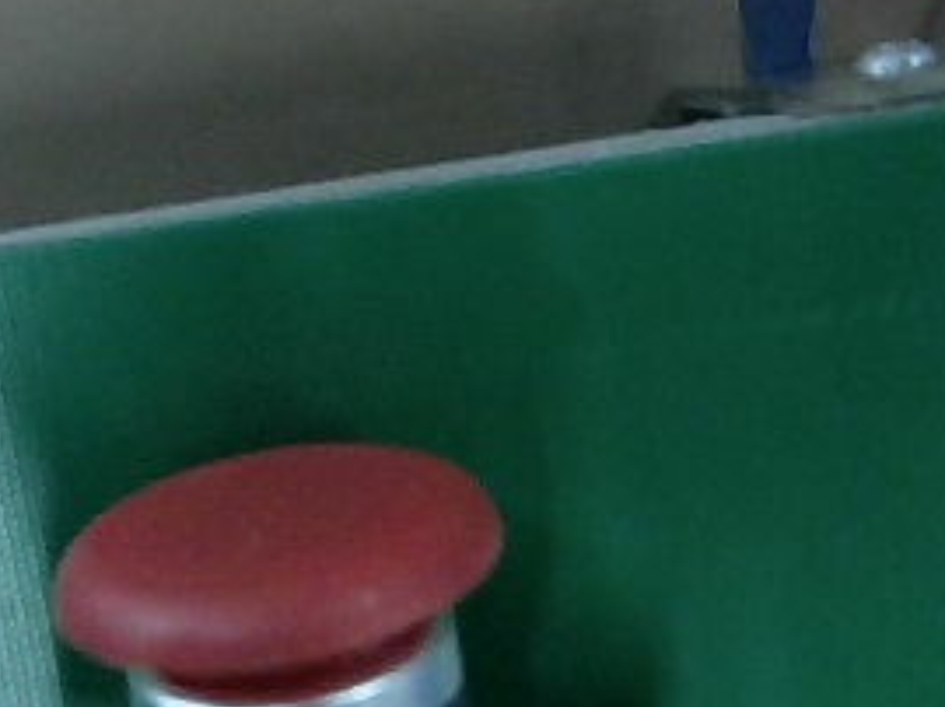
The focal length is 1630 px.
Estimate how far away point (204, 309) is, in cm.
16.1
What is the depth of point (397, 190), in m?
0.158
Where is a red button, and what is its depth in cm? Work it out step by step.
Pixel: (278, 575)
Edge pixels: (61, 572), (488, 572)
Span in the image = 488 - 61 = 427 px
Physical span: about 3.9 cm
Depth = focal length * physical span / span in the image = 1630 * 3.9 / 427 = 14.9 cm
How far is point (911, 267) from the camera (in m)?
0.157
